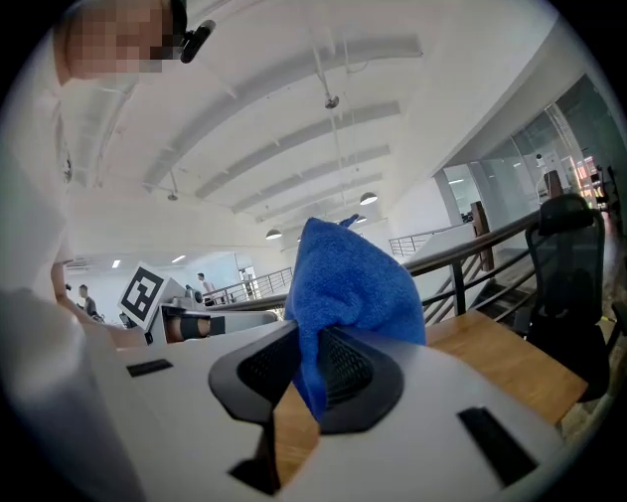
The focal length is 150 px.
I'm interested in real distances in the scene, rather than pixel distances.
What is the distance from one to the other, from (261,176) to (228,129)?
1789 mm

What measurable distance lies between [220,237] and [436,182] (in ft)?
20.48

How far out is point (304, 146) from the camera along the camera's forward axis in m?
3.10

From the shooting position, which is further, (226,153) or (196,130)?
(226,153)

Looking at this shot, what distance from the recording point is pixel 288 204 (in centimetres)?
588.6

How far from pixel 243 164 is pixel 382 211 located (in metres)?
6.41

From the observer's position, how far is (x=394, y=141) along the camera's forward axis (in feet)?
10.89

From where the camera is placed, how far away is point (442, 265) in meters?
0.64

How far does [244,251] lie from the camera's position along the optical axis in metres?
5.78

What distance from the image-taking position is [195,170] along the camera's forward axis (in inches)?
104.15

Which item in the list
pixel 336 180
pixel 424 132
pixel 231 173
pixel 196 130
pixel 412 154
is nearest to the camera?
pixel 196 130

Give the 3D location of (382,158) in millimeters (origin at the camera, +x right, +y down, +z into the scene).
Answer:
(2106, -2830, 3926)

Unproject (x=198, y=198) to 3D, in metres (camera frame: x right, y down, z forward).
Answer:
(-3.373, -1.535, 3.609)

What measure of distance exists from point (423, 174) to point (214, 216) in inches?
238.52

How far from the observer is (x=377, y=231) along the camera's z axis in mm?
7432

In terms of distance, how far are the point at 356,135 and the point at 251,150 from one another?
246.1 centimetres

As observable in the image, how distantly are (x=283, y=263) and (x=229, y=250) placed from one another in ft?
12.68

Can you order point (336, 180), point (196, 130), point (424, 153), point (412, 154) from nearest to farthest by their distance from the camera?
point (196, 130) → point (424, 153) → point (412, 154) → point (336, 180)

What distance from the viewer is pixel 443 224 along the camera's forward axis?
2.80m

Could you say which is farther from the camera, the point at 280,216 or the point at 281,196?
the point at 280,216

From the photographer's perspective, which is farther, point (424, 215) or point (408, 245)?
point (408, 245)

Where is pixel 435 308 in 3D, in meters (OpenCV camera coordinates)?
(1.879, 0.893, 1.853)

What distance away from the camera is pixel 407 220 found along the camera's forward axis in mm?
4686
